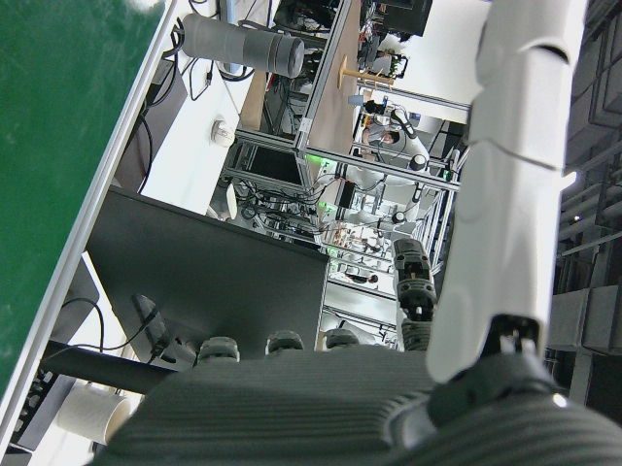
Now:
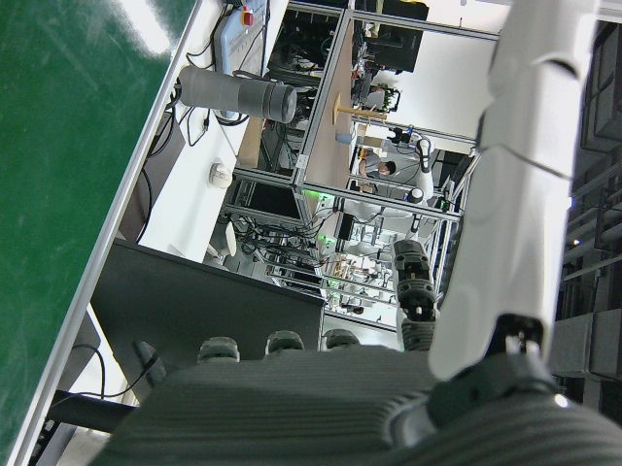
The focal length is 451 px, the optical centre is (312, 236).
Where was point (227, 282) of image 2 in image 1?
[230, 235]
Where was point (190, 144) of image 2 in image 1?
[192, 98]
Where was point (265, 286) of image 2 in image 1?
[269, 240]
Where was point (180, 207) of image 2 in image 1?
[181, 163]
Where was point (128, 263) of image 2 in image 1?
[127, 213]
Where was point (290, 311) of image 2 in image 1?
[294, 267]
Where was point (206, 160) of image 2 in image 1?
[208, 116]
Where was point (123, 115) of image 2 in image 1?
[124, 38]
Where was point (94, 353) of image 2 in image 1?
[93, 307]
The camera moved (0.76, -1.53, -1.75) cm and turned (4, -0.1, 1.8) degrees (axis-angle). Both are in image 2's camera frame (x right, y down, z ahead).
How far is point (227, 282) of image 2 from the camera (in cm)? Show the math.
Same point in image 1: (230, 235)
Lens distortion: small
With the camera's turn undone = (230, 235) rotated by (-4, 0.1, -1.8) degrees = (231, 269)
Disparity in y = 269 − 282 = -13 px
Pixels from centre = 269 − 236 = 33 px
Depth = (focal length × move down − pixels from centre × move ahead) / disparity = (451 × (-1.53) − 33 × (-1.75)) / (-13) = (-690.03 − (-57.75)) / (-13) = -632.28 / (-13) = 48.6 cm
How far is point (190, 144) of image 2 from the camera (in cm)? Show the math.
Same point in image 1: (192, 98)
Lens distortion: small
With the camera's turn undone = (192, 98) rotated by (-4, 0.1, -1.8) degrees = (191, 136)
Disparity in y = 136 − 144 = -8 px, too small to triangulate
Depth by eye ≈ 101.7 cm
